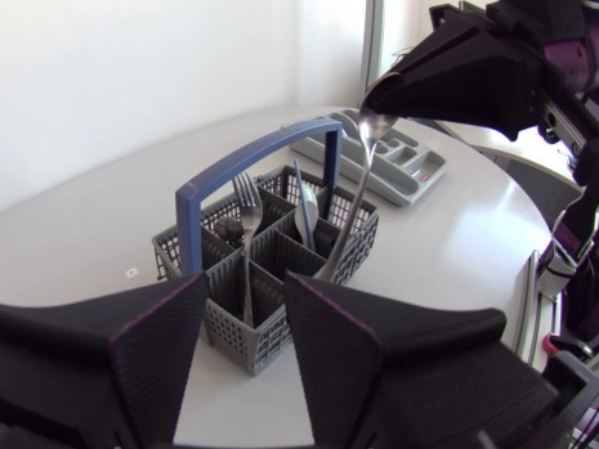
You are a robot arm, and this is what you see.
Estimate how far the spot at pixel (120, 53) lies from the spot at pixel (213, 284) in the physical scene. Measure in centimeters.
roughly 60.2 cm
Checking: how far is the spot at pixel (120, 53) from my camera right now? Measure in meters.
roughly 0.492 m
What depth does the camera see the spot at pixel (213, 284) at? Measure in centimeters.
roughly 25.5 cm
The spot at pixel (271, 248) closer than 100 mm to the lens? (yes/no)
no
